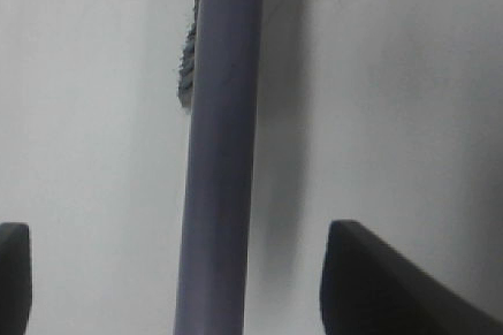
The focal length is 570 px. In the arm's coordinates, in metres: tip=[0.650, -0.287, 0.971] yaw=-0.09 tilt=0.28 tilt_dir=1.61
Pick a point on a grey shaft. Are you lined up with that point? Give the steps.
Grey shaft: pixel (213, 266)
Going straight down, the gripper lands at: (181, 132)
Offset right in the image ~ 0.012 m
Offset up in the image ~ -0.033 m
Image right, in the arm's axes = (cos(yaw), sin(yaw)) = (cos(-0.09), sin(-0.09)) = (0.996, -0.090)
Image up, in the arm's axes = (-sin(yaw), cos(yaw)) = (0.090, 0.996)
Move = offset right * image right + offset up * image up = 0.012 * (0.996, -0.090) + (-0.033) * (0.090, 0.996) = (0.009, -0.034) m
New position = tip + move = (0.650, -0.287) + (0.009, -0.034) = (0.659, -0.321) m
Length of the move = sqrt(0.009**2 + (-0.034)**2) = 0.035 m
Lined up (within 0.02 m)? 0.035 >= 0.02, so no
